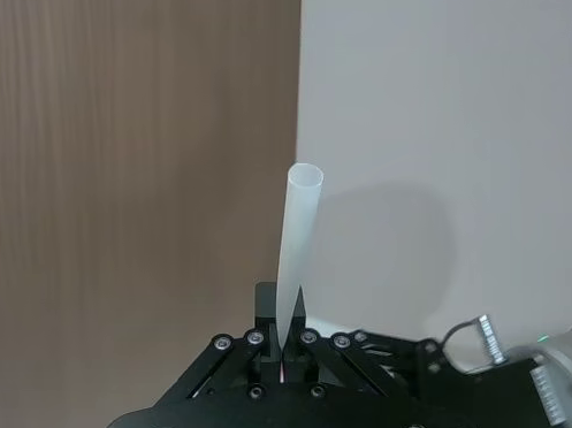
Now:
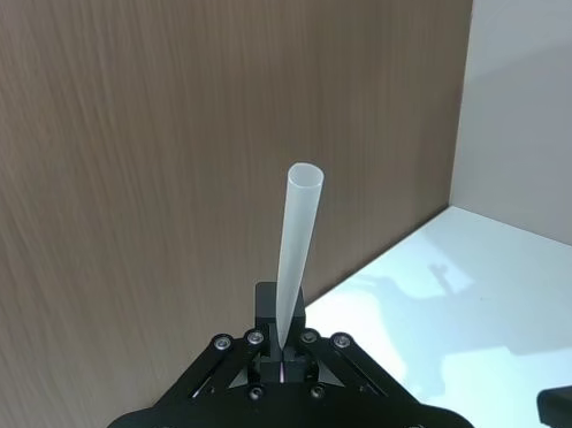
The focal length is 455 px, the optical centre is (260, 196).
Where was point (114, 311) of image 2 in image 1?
[4, 408]
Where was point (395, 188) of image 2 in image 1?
[247, 296]
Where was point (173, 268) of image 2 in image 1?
[60, 366]
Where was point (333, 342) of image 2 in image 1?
on the gripper
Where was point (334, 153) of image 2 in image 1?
[197, 267]
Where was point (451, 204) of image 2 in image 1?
hidden
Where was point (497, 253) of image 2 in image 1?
hidden
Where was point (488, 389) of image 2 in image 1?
out of view
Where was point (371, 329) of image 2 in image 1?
hidden
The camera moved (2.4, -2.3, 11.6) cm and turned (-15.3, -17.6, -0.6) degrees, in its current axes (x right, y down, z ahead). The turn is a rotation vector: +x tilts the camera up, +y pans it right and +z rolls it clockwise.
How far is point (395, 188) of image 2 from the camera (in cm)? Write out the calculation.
Match in image 1: (247, 296)
Lens distortion: small
Without the rotation = (247, 296) rotated by (15.3, 17.6, 0.6) degrees = (389, 174)
Parallax in y = 174 - 188 = -14 px
Pixels from centre = 174 - 196 = -22 px
Depth = (focal length * move down - pixels from centre * move ahead) / parallax = (455 * (-2.3) - (-22) * 11.6) / (-14) = (-1046.5 - (-255.2)) / (-14) = -791.3 / (-14) = 56.5 cm
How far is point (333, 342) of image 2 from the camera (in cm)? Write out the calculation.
Match in image 1: it moves with the camera, so can't triangulate
Depth by eye: about 15.2 cm
